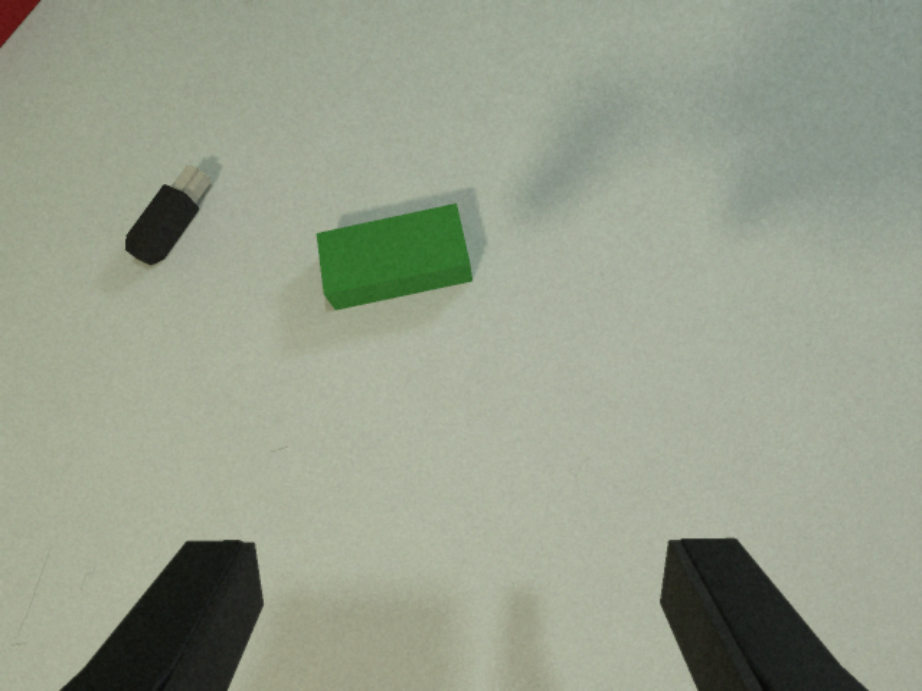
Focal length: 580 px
(1) With 30 centimetres more along my pointing direction, would I still be short of the plug? Return JSON.
Solution: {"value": false}
(2) How far is the block seen at (394,256) from the end effector fingertips in cm? Return JSON.
Solution: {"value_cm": 17.8}
(3) Suppose you drive the end effector forward by 6 centimetres. Would you still come up short of the point at (592,491)? Return JSON.
Solution: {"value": true}
